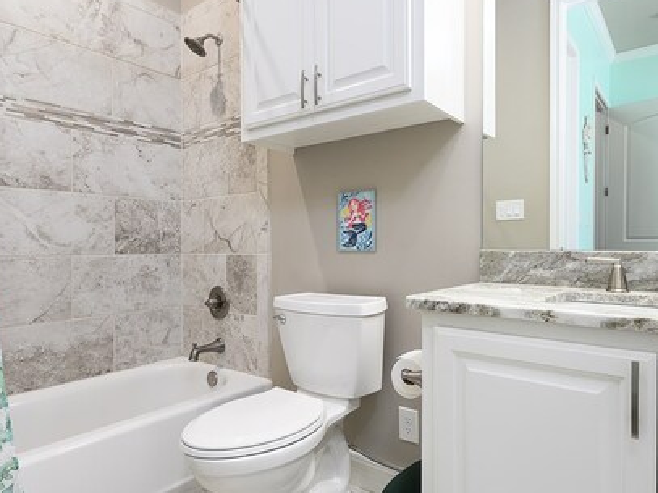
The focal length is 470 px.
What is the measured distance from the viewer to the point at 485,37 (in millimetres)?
1603

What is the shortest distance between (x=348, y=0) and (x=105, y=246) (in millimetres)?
1577

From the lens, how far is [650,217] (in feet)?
4.33

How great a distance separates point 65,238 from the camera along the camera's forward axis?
2.12m

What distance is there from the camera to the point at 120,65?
7.70 ft

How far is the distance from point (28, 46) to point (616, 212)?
7.71 ft

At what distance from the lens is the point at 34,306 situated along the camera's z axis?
6.61ft

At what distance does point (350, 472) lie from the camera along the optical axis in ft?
5.92

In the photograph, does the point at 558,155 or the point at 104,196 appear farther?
the point at 104,196

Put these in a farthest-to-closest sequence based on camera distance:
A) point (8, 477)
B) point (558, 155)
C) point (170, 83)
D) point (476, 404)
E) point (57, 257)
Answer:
point (170, 83) > point (57, 257) > point (558, 155) > point (8, 477) > point (476, 404)

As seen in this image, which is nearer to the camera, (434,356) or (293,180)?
(434,356)

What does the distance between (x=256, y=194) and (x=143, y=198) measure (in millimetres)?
634

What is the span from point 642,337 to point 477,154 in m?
0.89

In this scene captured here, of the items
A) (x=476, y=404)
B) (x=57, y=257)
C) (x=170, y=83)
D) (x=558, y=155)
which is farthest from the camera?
(x=170, y=83)

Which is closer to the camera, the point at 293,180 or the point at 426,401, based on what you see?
the point at 426,401

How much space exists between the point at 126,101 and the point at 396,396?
75.5 inches

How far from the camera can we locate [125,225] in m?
2.35

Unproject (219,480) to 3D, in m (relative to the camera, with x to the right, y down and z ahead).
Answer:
(-0.30, 0.64, 1.24)

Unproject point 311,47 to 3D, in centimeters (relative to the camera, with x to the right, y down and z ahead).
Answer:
(-6, -67, 161)

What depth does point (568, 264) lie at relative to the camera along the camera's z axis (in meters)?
1.42

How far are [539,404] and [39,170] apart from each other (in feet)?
6.99

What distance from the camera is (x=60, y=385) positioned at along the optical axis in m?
2.05

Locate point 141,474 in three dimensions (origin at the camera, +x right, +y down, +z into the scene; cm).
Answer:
(-68, 83, 164)
